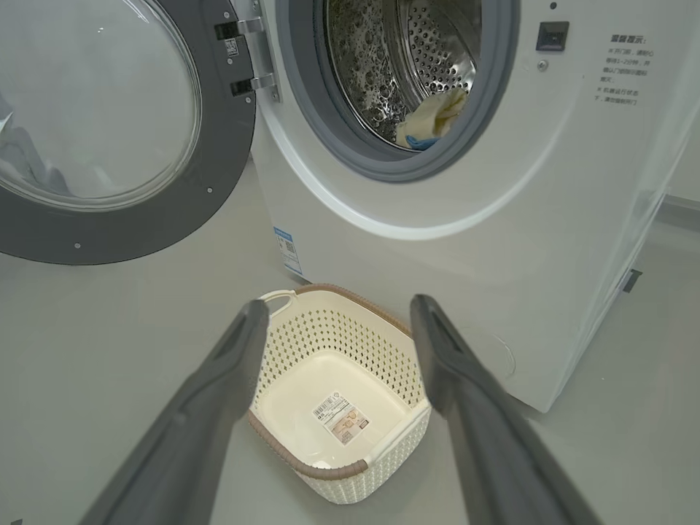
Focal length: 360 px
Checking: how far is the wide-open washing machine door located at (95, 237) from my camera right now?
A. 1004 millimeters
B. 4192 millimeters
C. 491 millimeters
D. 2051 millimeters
C. 491 millimeters
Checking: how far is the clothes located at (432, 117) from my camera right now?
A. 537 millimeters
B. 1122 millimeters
A. 537 millimeters
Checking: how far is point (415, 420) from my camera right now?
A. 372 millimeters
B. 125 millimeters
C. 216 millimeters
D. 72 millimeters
A. 372 millimeters
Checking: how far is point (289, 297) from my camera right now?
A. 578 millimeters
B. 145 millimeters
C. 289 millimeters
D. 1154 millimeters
A. 578 millimeters
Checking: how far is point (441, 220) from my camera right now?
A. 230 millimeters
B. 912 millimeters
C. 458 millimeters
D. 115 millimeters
C. 458 millimeters
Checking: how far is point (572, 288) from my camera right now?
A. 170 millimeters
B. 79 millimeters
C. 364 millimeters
C. 364 millimeters
